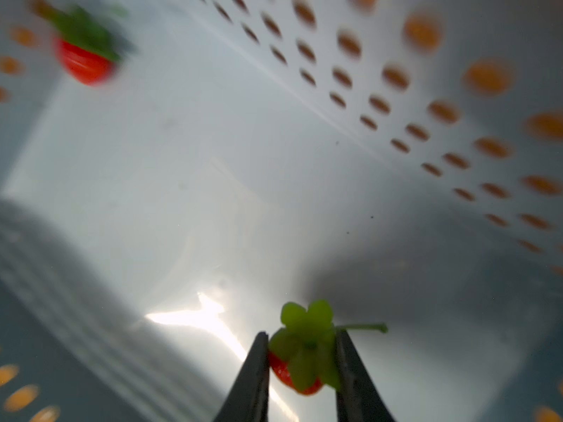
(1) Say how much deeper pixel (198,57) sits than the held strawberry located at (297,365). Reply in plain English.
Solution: It's 0.045 m deeper.
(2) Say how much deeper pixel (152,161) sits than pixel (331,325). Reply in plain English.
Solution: It's 0.041 m deeper.
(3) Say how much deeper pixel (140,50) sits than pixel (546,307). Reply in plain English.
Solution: It's 0.028 m deeper.
